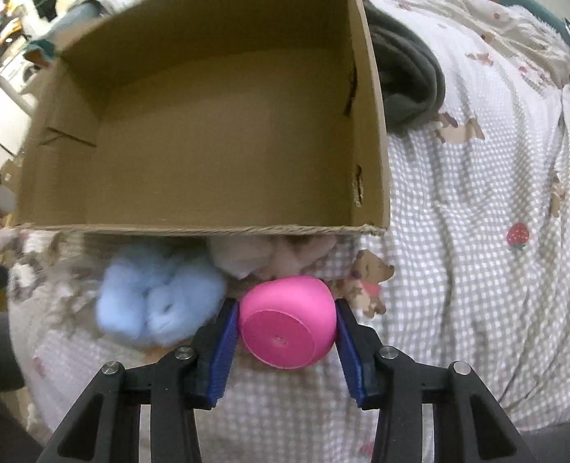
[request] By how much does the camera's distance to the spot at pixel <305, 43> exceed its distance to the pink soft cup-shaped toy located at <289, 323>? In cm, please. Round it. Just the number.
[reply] 7
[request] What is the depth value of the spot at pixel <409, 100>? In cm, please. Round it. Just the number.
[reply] 17
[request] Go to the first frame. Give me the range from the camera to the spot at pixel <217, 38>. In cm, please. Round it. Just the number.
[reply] 16
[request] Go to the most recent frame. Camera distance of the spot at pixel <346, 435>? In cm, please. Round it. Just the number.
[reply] 10
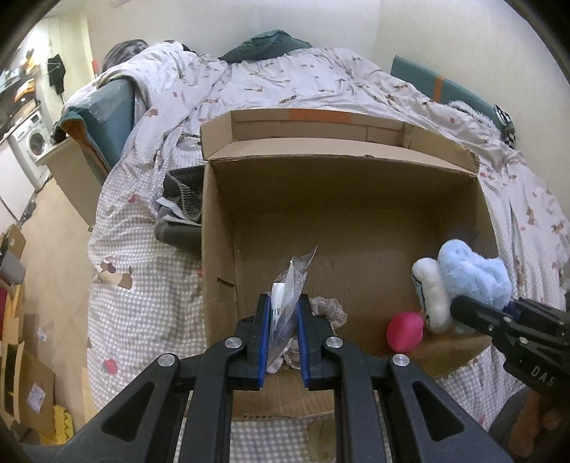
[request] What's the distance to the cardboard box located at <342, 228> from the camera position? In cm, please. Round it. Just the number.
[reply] 25
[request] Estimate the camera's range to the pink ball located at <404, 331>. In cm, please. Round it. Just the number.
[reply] 19
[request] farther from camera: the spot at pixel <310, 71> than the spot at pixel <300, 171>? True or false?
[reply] True
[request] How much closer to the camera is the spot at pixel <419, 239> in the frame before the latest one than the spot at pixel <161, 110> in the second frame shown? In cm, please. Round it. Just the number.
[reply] 28
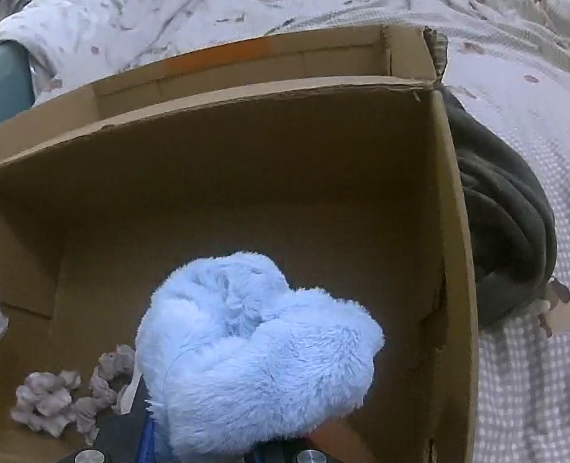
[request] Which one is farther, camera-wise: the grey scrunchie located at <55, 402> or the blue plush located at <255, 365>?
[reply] grey scrunchie
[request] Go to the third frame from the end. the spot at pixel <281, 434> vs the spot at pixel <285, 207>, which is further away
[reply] spot at pixel <285, 207>
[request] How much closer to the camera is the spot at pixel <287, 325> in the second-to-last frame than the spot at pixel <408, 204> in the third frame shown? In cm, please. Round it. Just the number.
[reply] 12
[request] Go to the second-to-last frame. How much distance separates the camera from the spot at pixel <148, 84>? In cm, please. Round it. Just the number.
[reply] 40
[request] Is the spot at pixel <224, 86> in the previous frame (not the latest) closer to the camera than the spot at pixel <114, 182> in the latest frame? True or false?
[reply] False
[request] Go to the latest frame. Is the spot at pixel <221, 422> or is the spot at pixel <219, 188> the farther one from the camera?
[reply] spot at pixel <219, 188>
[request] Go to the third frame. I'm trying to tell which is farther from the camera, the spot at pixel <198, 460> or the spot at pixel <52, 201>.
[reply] spot at pixel <52, 201>
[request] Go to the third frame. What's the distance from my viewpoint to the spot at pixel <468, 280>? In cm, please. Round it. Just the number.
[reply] 12
